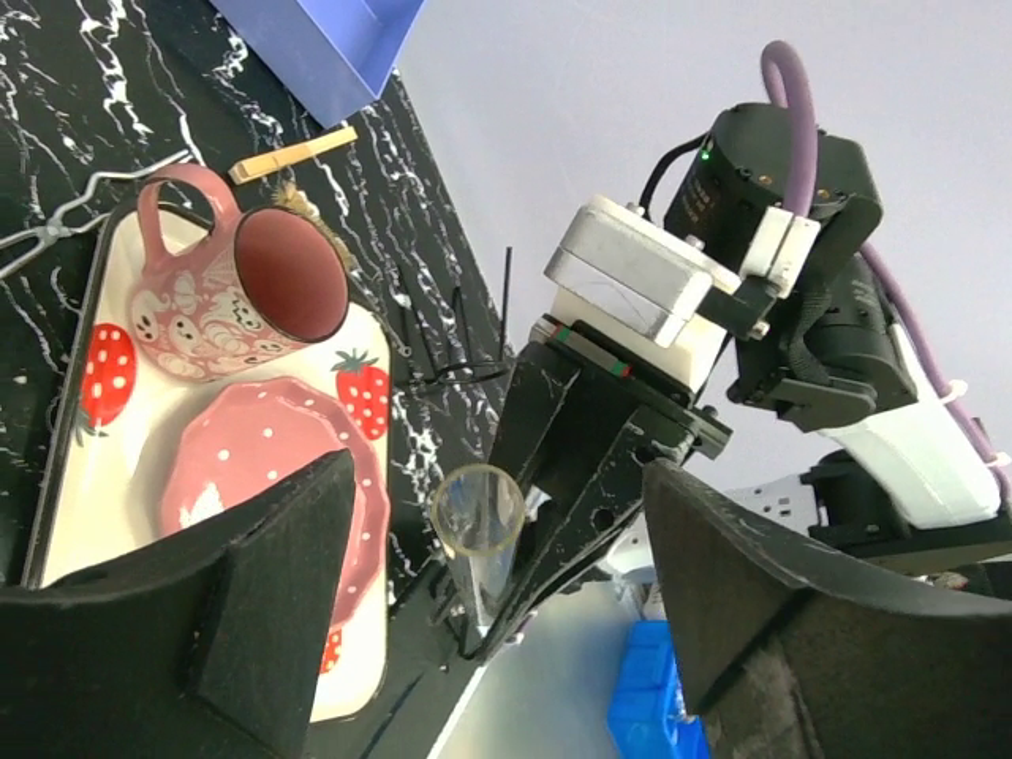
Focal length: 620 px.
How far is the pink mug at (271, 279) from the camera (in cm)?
38.2
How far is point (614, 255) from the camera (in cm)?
16.6
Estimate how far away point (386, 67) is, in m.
0.61
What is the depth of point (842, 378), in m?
0.28
